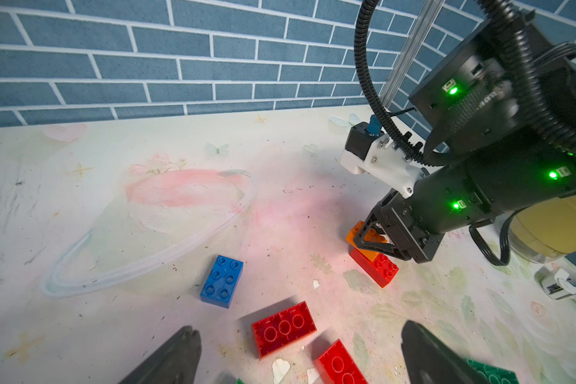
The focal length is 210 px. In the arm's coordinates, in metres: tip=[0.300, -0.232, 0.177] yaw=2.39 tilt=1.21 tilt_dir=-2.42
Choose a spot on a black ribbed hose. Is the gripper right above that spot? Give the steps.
Black ribbed hose: pixel (412, 152)
Going straight down, the gripper lands at: (259, 373)
Error right in the image ≈ 0.102 m
Error up in the image ≈ 0.137 m
Image right, in the arm's axes = (cos(yaw), sin(yaw)) = (cos(2.39), sin(2.39)) = (-0.731, 0.683)
Image up, in the arm's axes = (-sin(yaw), cos(yaw)) = (-0.683, -0.731)
Move = error right × image right + error up × image up = 0.102 × (-0.731, 0.683) + 0.137 × (-0.683, -0.731) = (-0.168, -0.030) m
Target = tip + move = (0.300, -0.232) + (-0.168, -0.030) = (0.132, -0.262) m
Length of the move = √((-0.168)² + (-0.030)²) = 0.171 m
Lined up (within 0.02 m)? 0.171 ≥ 0.02, so no
